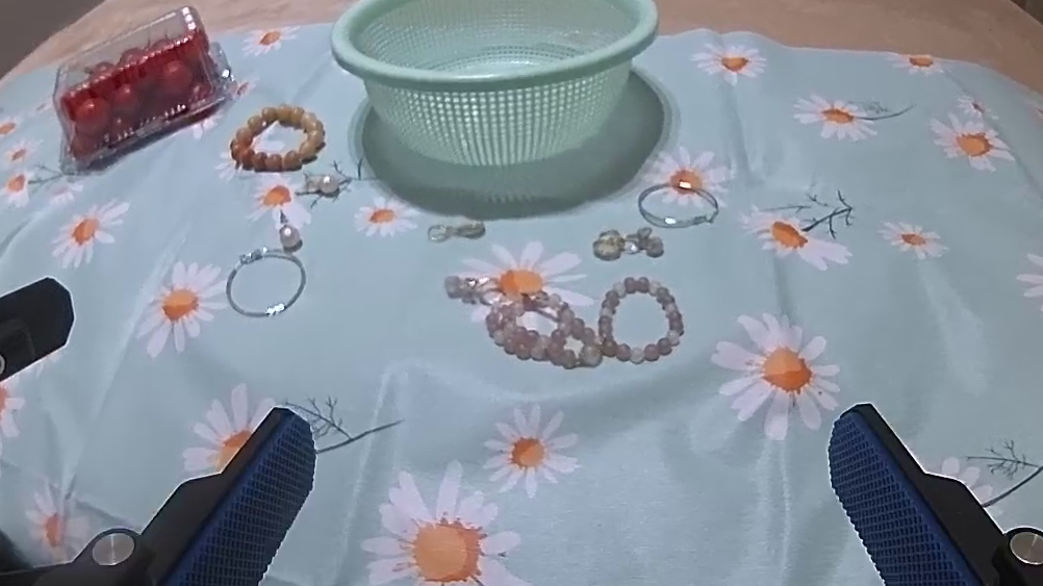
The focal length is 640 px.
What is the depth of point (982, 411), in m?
0.238
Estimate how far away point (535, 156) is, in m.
0.383
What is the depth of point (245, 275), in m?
0.321
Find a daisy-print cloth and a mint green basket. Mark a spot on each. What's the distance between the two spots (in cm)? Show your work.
Daisy-print cloth: pixel (614, 562), depth ~ 21.7 cm
Mint green basket: pixel (556, 31), depth ~ 48.7 cm
Gap in the image plane ~ 28.3 cm
Depth gap = 48.7 - 21.7 = 27.0 cm
Distance = sqrt(gap in the image plane**2 + depth gap**2) = sqrt(28.3**2 + 27.0**2) = 39.1 cm
